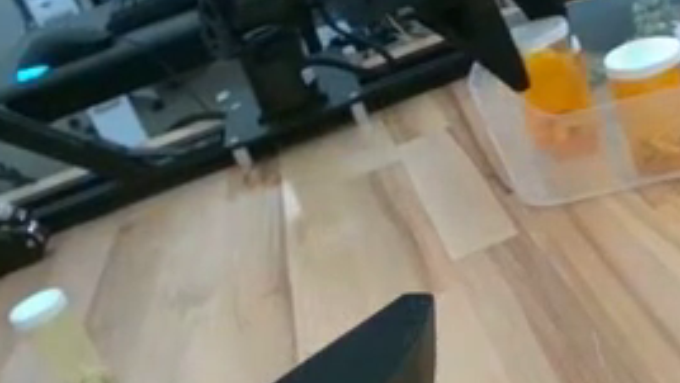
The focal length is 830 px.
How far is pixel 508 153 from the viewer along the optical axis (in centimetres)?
48.1

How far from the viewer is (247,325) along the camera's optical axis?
499 millimetres

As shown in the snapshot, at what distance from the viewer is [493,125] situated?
0.480m

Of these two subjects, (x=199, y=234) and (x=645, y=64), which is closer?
(x=645, y=64)

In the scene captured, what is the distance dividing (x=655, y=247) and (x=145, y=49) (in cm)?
89.9

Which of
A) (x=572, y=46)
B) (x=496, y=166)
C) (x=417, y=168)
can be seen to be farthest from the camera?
(x=417, y=168)

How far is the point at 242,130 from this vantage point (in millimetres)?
764

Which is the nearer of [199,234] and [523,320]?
[523,320]

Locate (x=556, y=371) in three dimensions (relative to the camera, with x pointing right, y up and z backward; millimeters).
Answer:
(95, -79, -350)

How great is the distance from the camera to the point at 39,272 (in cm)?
70.5

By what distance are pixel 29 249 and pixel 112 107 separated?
0.532 meters

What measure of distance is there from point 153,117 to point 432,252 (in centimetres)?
77.2

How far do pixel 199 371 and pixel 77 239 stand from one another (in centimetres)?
30.6

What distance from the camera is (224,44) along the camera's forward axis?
714mm

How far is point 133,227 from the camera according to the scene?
72.1cm

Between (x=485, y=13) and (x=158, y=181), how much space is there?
42.0 centimetres

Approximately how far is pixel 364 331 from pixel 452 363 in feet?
0.996

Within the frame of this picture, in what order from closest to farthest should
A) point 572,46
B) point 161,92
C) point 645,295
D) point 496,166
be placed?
point 645,295
point 572,46
point 496,166
point 161,92

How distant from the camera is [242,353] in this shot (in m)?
0.472

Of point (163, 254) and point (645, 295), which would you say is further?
point (163, 254)

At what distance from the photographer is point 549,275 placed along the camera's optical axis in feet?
1.366

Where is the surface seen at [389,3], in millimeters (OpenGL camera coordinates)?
(25, 90, -397)

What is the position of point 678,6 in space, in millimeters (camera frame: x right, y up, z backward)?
(235, 130, -538)
